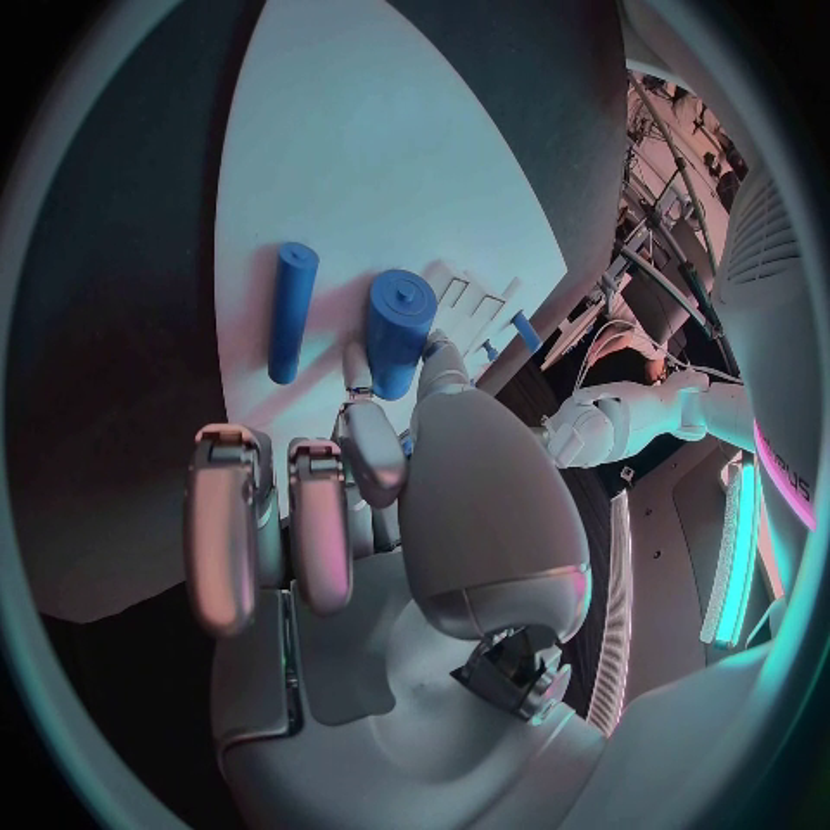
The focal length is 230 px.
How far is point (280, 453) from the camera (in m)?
0.172
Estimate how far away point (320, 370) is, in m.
0.134
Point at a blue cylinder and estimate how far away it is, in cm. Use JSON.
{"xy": [298, 263], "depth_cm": 6.5}
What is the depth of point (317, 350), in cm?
12.0
